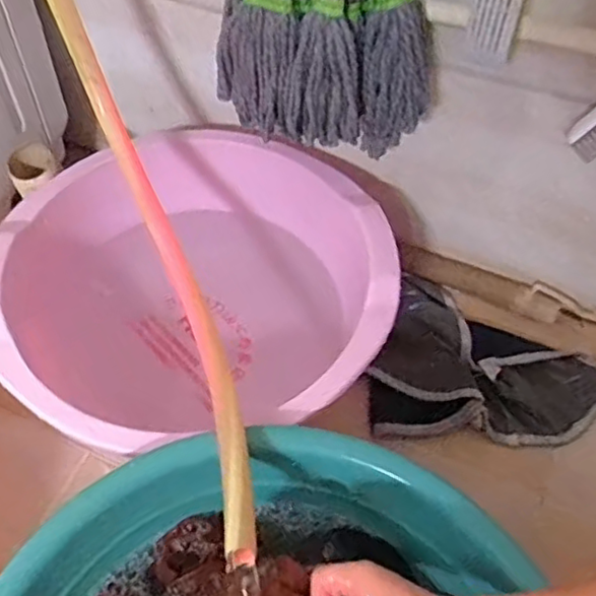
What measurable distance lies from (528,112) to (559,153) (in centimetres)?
6.0

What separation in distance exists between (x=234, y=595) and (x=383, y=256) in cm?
33.8

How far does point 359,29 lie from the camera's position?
1.780ft

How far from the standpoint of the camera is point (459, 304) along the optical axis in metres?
0.835

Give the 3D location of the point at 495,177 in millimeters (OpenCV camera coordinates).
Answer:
(208, -129, 712)

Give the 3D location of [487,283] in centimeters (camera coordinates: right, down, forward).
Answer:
(23.2, -1.9, 83.7)

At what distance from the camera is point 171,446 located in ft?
1.810

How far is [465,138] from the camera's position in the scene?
2.276ft

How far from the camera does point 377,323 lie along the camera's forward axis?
0.612m

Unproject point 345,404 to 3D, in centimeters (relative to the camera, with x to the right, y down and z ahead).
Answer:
(5.2, 11.9, 76.1)

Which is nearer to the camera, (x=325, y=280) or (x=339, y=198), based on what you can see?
(x=339, y=198)

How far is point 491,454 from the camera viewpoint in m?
0.734

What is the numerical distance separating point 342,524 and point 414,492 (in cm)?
8.5

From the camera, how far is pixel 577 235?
2.412ft

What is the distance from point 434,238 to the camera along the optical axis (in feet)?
2.688

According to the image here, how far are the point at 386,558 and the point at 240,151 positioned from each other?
17.20 inches

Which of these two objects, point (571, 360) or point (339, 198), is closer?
point (339, 198)

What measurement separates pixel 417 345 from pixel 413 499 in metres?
0.274

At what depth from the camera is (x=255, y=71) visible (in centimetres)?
57.8

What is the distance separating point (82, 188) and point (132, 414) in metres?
0.258
